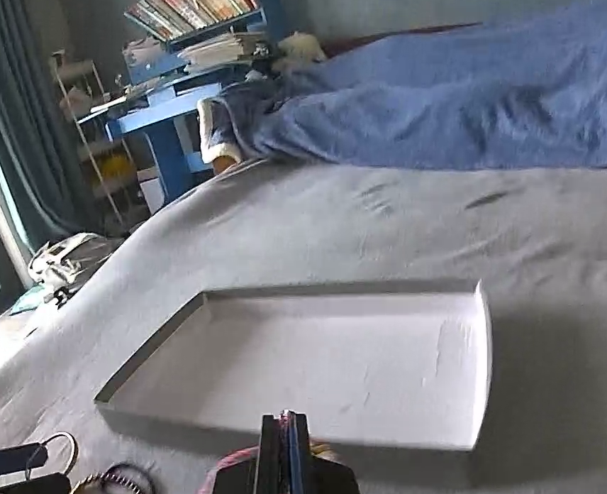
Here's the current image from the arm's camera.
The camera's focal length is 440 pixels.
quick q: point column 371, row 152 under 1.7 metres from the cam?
yes
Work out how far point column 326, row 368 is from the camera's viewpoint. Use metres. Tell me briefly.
Roughly 0.349 metres from the viewpoint.
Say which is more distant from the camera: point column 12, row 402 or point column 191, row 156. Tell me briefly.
point column 191, row 156
